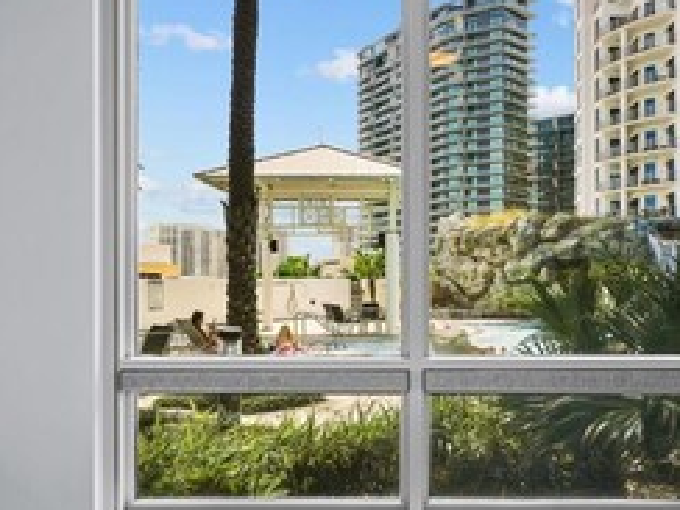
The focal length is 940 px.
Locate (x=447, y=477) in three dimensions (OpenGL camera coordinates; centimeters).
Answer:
(38, -78, -327)

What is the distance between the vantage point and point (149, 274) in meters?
3.39

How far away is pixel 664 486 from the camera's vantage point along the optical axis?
320 cm

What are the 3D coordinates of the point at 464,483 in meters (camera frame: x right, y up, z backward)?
(0.44, -0.80, -3.26)

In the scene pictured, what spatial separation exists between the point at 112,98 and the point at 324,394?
1.24 m

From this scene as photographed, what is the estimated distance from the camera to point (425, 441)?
3.23m

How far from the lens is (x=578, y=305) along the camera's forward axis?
3.22 m

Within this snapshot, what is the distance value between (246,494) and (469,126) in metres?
1.52

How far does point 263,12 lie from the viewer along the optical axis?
11.0 feet

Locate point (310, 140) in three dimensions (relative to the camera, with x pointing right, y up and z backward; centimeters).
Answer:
(-9, 40, -335)

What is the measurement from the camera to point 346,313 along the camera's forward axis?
10.8 ft

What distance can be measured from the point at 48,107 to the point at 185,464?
4.27 ft

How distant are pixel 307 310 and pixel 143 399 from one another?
0.66 m

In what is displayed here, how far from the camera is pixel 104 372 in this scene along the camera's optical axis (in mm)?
3282

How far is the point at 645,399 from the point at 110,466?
1.87 m

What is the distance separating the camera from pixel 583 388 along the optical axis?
315 cm

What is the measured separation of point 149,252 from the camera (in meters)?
3.39

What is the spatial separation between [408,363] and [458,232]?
488 millimetres
